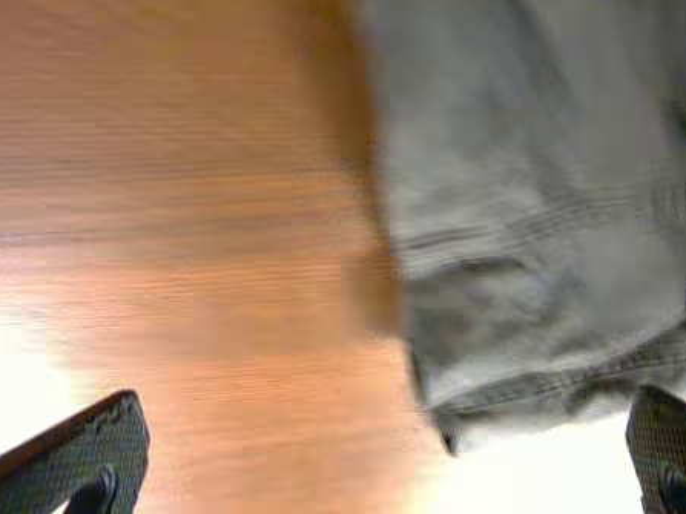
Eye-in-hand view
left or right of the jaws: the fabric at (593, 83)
right
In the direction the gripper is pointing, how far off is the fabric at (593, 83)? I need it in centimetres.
14.4 centimetres
